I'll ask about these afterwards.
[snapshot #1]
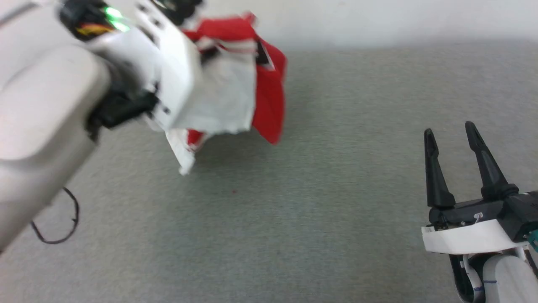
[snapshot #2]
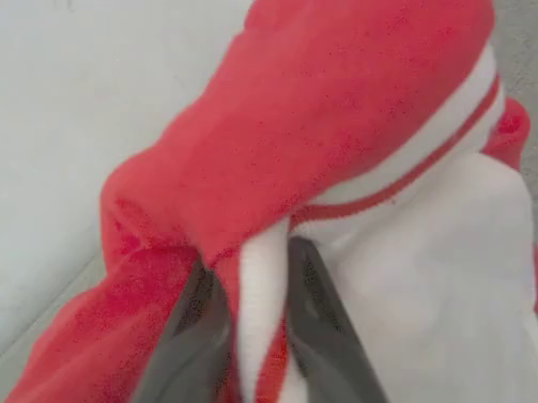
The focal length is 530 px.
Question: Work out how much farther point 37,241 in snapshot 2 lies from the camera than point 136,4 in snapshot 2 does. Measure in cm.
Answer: 11 cm.

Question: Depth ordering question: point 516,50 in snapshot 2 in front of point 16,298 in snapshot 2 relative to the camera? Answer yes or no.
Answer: Yes.

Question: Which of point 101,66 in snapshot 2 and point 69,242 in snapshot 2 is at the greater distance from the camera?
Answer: Point 69,242 in snapshot 2.

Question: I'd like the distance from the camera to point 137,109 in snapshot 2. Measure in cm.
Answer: 44 cm.

